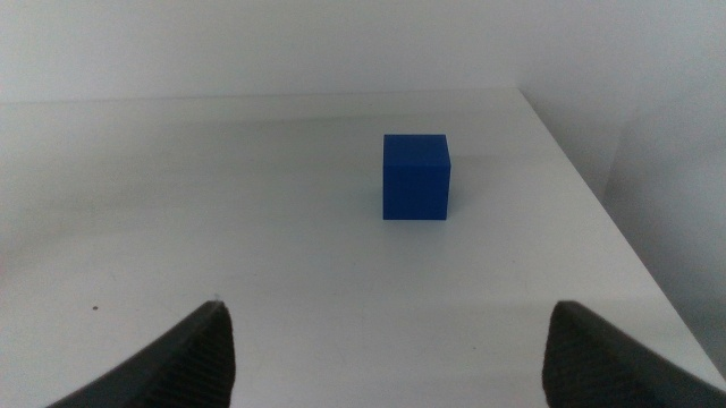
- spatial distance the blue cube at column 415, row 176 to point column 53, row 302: 25.4 cm
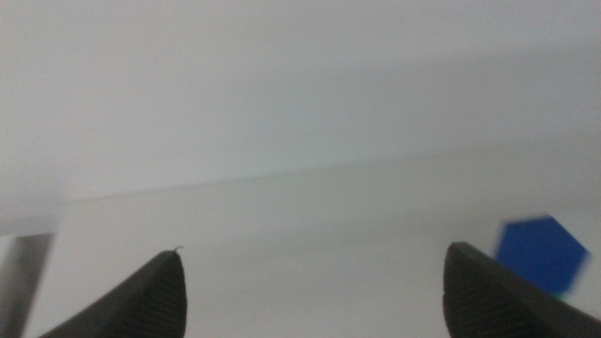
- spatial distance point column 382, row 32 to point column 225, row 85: 23.3 cm
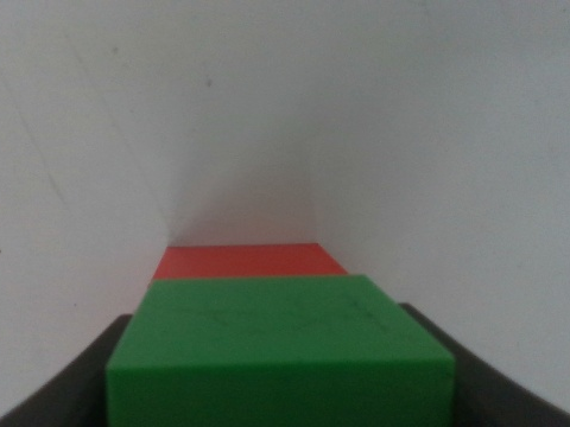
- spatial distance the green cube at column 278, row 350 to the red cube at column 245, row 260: 7.7 cm
